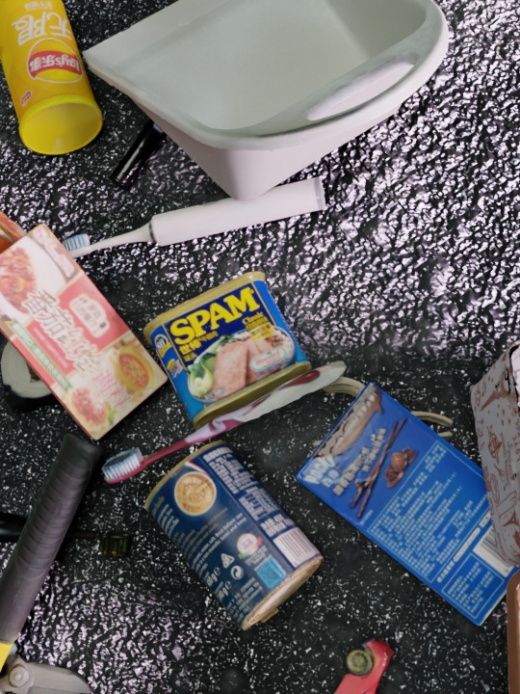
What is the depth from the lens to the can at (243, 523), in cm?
61.8
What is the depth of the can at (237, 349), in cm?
66.1
